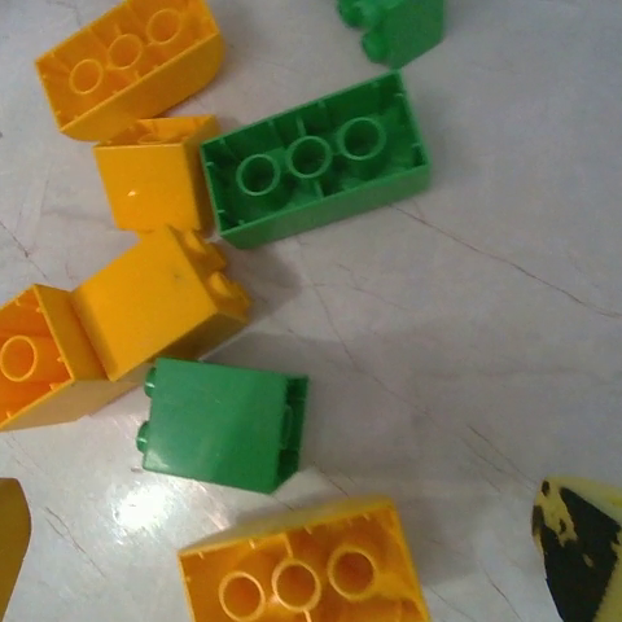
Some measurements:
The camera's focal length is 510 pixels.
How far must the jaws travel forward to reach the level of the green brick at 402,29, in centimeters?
Roughly 10.5 centimeters.
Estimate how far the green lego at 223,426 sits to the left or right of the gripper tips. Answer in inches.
For the green lego at 223,426: 0.6 inches left.
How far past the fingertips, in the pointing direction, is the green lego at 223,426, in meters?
Looks like 0.042 meters.
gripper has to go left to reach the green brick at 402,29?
No.
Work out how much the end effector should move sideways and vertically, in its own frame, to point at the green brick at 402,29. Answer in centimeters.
The gripper should go 3.7 centimeters right and 8.2 centimeters up.
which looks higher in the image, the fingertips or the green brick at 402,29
The green brick at 402,29 is higher in the image.
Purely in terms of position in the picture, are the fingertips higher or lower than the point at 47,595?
In the picture, the fingertips appear higher than the point at 47,595.
